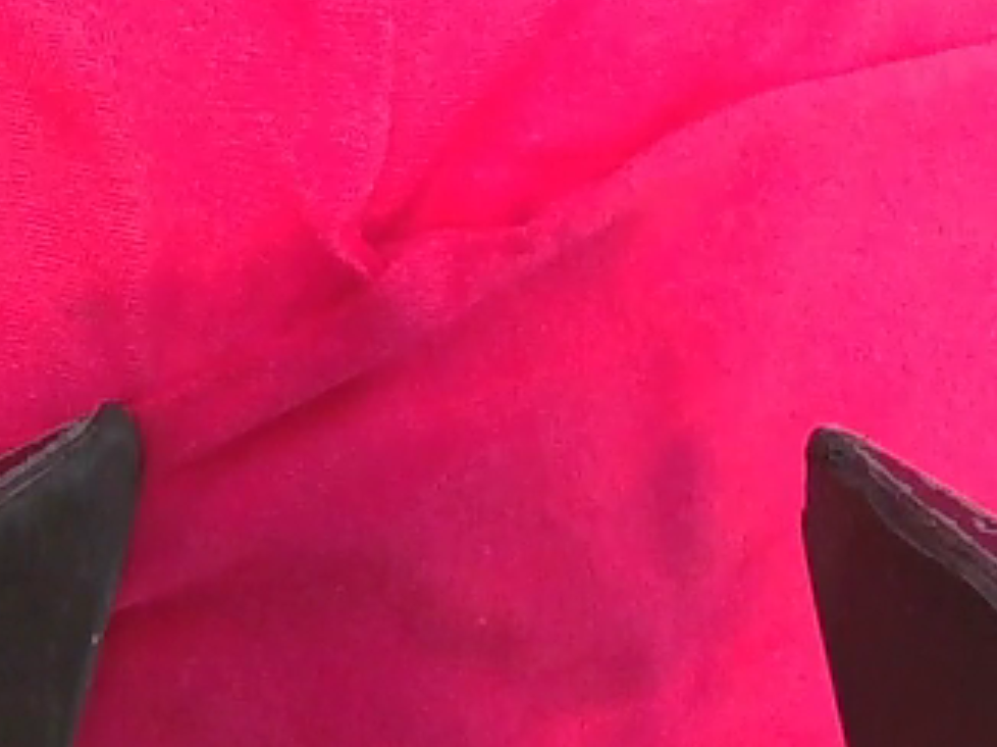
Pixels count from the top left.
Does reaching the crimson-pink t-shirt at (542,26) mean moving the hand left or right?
right
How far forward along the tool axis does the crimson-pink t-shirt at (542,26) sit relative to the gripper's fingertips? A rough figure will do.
~72 millimetres
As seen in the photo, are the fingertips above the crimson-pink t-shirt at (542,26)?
no
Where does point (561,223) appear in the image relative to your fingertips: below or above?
above
